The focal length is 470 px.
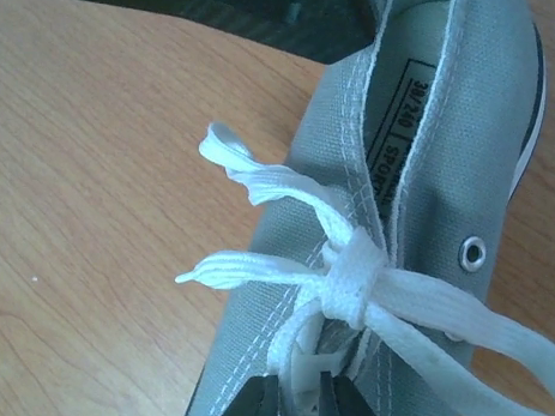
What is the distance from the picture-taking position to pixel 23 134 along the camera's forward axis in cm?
23.9

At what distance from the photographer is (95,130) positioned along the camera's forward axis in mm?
222

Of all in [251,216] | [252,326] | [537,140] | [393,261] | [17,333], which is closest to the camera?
[393,261]

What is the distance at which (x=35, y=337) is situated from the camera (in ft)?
0.696

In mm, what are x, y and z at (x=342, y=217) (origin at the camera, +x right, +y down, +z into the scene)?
(13, 2, 96)

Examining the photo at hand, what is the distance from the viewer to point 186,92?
8.15 inches

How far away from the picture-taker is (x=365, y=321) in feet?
0.281

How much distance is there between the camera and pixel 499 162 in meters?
0.114

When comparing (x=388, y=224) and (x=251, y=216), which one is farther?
(x=251, y=216)

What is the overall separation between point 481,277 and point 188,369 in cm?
11.8

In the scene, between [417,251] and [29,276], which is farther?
[29,276]

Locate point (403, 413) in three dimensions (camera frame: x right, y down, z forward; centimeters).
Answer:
(3.0, 4.9, 10.9)

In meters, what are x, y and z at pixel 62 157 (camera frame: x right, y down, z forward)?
(-0.102, -0.024, 0.227)

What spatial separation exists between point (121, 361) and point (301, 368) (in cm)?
11.8

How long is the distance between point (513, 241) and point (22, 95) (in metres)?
0.238

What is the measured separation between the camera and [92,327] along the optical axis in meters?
0.201

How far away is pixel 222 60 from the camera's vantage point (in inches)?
8.00

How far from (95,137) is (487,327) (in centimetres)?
18.9

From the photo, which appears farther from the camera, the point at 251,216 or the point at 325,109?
the point at 251,216

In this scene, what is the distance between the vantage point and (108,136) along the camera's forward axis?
21.9 cm

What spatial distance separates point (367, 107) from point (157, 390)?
135 mm

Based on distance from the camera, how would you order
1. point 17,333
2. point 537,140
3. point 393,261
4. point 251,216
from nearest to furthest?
point 393,261 < point 537,140 < point 251,216 < point 17,333

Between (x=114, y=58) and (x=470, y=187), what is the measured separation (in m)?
0.180
